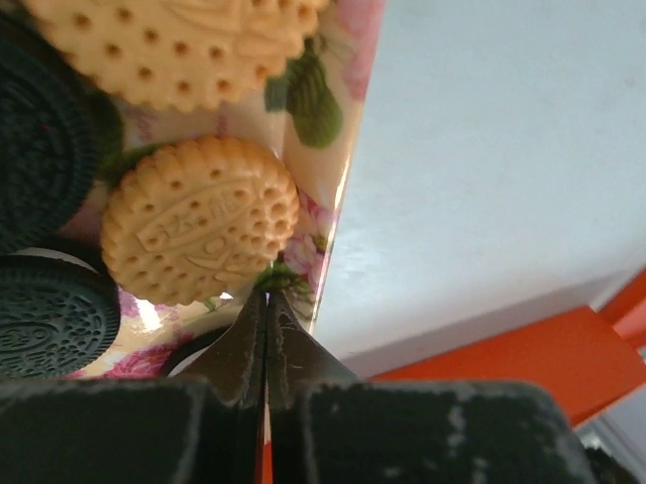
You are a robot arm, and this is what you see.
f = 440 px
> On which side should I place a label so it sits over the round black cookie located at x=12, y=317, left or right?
left
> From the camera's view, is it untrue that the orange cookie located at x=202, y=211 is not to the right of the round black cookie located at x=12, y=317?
yes
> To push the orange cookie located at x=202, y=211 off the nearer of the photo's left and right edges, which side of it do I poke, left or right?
right
